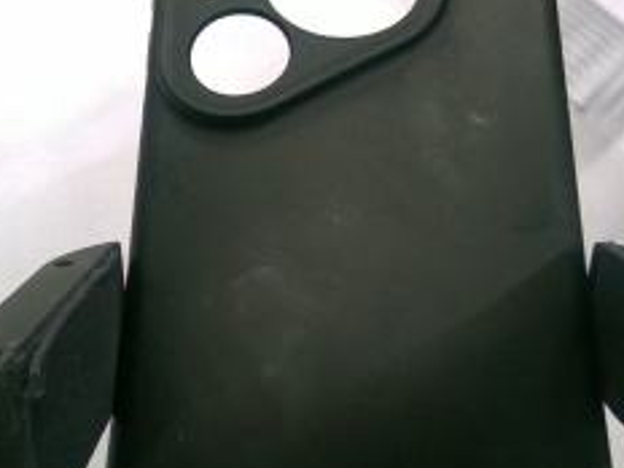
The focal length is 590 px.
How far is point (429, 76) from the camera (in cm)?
10.1
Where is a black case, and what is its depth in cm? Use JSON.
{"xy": [359, 439], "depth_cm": 8.5}
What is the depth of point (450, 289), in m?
0.090
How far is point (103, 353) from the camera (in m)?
0.086
